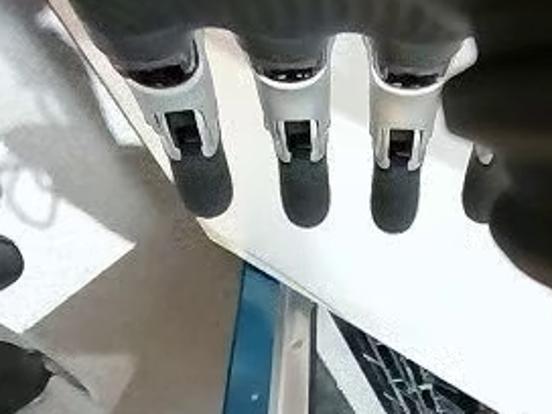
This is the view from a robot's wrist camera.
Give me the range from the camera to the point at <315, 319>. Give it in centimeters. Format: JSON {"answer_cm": 62.2}
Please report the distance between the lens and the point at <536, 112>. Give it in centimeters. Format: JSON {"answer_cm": 6.4}
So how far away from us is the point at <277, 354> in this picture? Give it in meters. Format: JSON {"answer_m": 0.554}
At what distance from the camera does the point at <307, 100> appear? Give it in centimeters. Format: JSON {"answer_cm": 17.3}
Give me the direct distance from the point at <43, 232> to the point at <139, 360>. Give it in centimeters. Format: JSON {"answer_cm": 21.2}
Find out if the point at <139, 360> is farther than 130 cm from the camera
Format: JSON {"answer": false}
